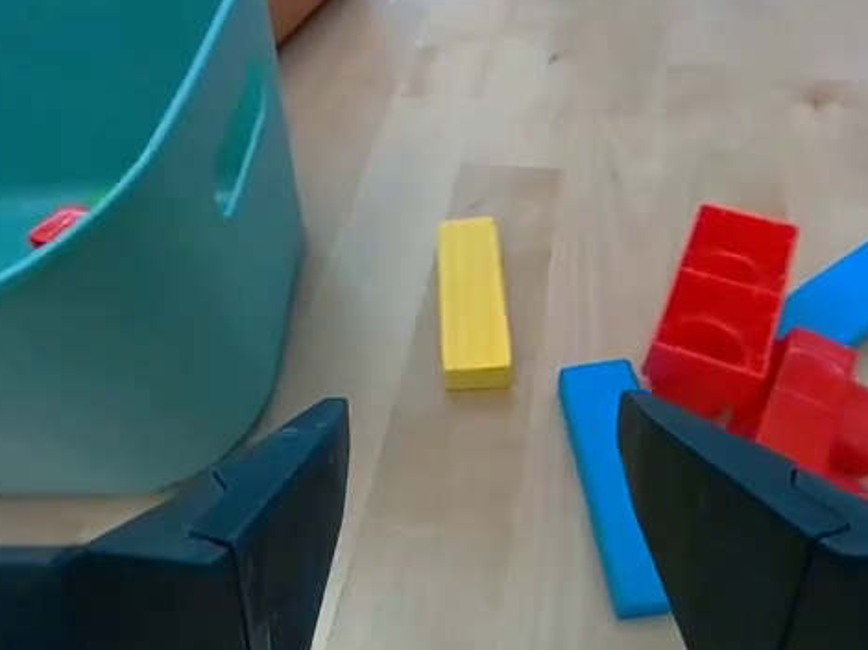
[request] 4 centimeters wide hole, the yellow bar pass or not
Format: JSON
[reply] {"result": true}
[request] distance camera the yellow bar
Give it in cm. Format: JSON
[reply] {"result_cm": 22.0}
